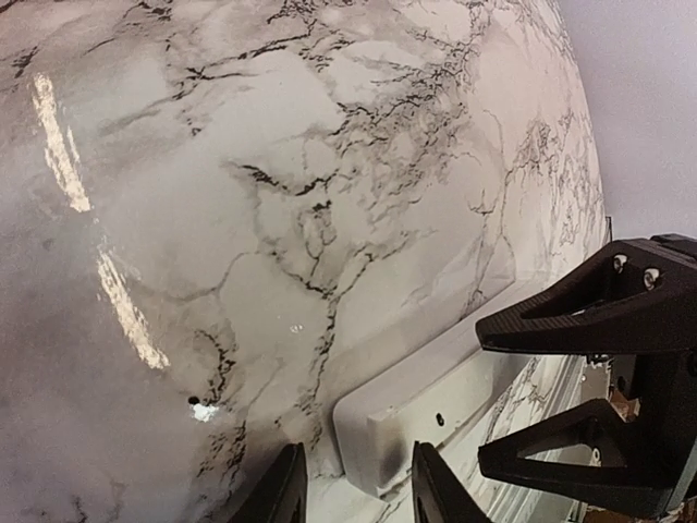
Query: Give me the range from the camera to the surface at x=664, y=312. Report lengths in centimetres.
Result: 7.8 centimetres.
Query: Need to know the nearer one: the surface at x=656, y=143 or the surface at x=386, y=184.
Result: The surface at x=386, y=184.
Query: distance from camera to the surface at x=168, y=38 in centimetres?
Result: 6.8 centimetres.
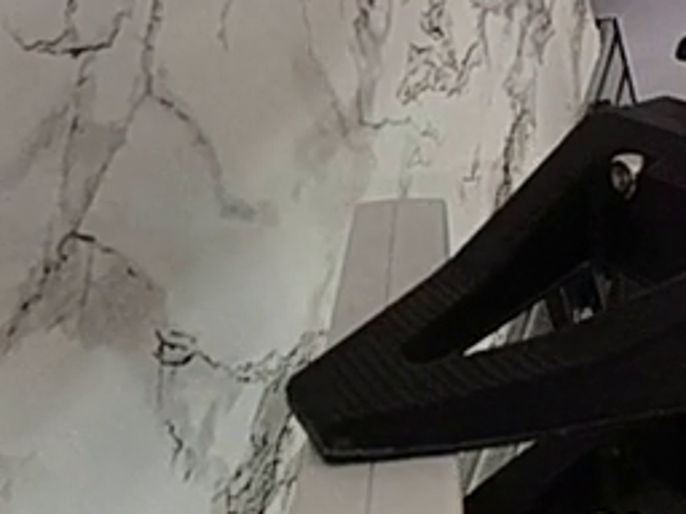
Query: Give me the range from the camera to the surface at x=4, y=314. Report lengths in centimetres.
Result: 15.8 centimetres.
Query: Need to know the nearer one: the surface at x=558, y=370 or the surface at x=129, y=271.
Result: The surface at x=558, y=370.
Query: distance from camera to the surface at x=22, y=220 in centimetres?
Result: 16.4 centimetres.
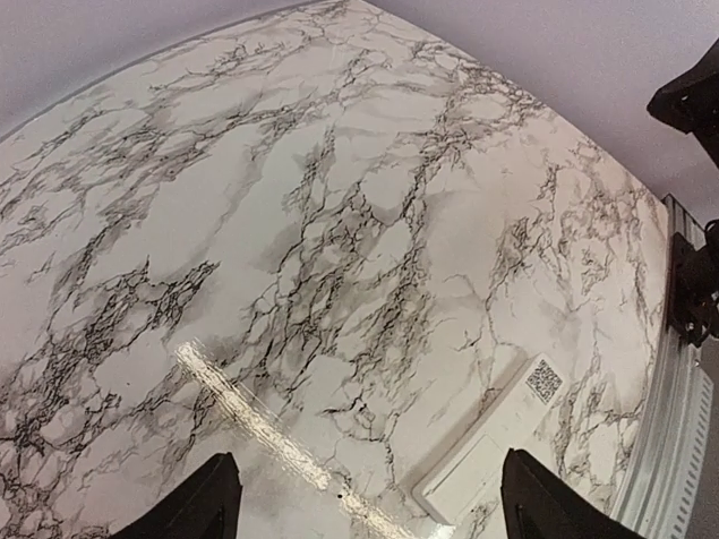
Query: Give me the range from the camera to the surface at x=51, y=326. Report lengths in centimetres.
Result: 21.8 centimetres.
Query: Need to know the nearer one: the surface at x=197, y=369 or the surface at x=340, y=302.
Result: The surface at x=197, y=369.
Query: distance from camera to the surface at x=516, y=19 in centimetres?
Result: 51.4 centimetres.
